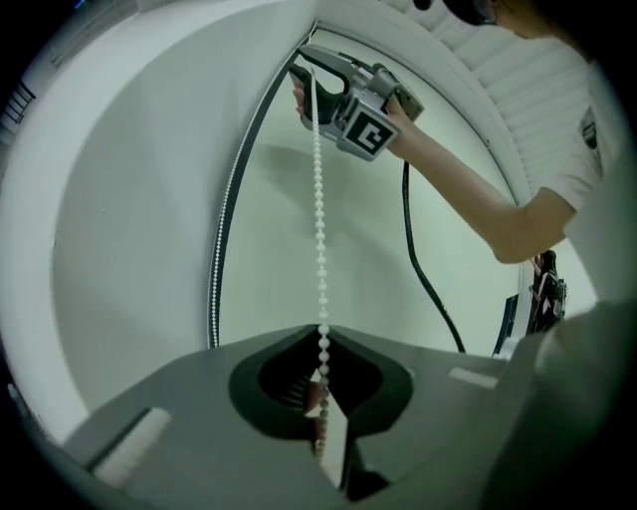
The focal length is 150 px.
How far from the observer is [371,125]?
0.453 ft

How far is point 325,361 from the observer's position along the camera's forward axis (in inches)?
3.40

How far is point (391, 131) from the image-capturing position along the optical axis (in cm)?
13.7

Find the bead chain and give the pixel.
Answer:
(320,249)

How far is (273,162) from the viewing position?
263mm

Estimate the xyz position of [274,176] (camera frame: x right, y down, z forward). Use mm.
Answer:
(-84, -147, 263)

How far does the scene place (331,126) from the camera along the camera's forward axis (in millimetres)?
163

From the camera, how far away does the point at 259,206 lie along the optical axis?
0.25 meters

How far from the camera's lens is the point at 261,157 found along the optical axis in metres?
0.26

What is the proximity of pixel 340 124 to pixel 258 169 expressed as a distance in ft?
0.56

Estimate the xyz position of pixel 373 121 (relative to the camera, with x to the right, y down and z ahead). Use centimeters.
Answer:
(6.4, -15.2, 13.3)

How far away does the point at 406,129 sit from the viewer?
140 mm

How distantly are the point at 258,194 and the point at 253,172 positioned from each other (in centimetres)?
4.8
